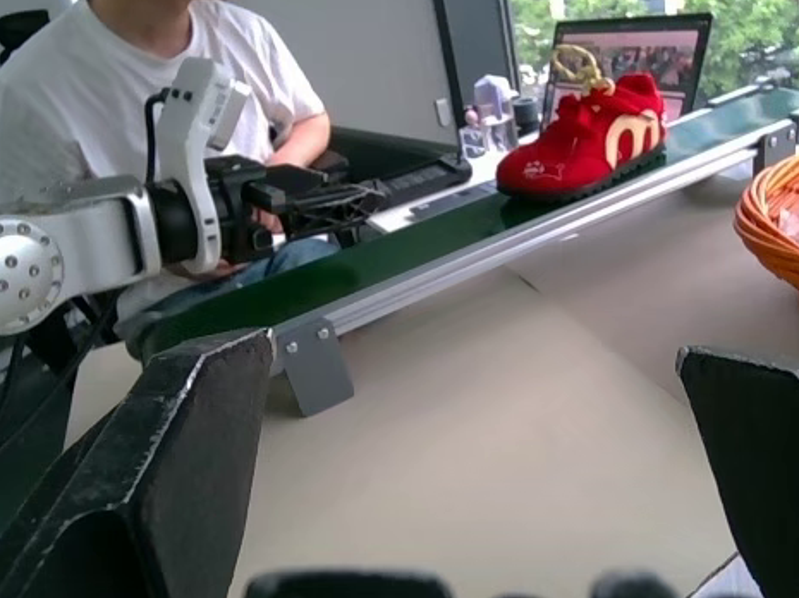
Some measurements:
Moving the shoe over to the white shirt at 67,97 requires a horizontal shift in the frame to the left.
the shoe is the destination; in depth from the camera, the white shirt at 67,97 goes closer
